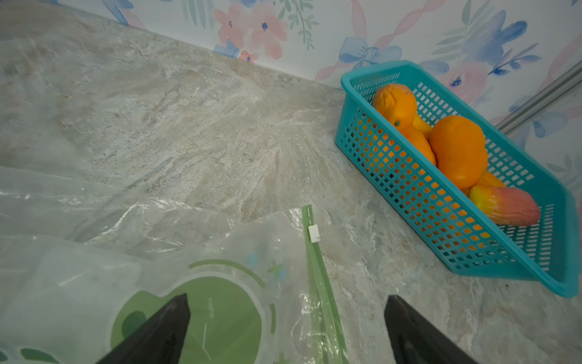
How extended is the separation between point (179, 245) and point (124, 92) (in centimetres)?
23.8

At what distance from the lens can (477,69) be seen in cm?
52.3

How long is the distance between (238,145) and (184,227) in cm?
13.5

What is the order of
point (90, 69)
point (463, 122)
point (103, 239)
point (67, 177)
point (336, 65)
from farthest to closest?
point (336, 65), point (463, 122), point (90, 69), point (67, 177), point (103, 239)

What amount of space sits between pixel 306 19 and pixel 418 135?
303 millimetres

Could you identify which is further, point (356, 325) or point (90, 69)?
point (90, 69)

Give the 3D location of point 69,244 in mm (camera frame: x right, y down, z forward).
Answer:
(-205, 54, 191)

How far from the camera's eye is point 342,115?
0.341 m

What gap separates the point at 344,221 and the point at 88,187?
308 mm

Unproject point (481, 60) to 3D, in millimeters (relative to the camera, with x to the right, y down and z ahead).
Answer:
(455, -270, 509)

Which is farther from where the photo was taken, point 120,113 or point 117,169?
point 120,113

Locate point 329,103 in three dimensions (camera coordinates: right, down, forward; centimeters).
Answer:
(8.4, -15.8, 45.8)

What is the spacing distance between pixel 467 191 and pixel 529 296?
0.197m

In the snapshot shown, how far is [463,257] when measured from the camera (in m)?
0.285

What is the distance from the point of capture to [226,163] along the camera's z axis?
0.294 meters

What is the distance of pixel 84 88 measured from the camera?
0.943ft

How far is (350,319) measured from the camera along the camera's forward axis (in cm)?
23.4

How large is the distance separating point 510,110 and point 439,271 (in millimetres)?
610

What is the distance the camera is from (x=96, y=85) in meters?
0.296

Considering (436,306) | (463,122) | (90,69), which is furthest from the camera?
(463,122)

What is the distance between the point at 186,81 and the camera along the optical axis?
1.171 ft

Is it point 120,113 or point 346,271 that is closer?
point 346,271

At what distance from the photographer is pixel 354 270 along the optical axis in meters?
0.268
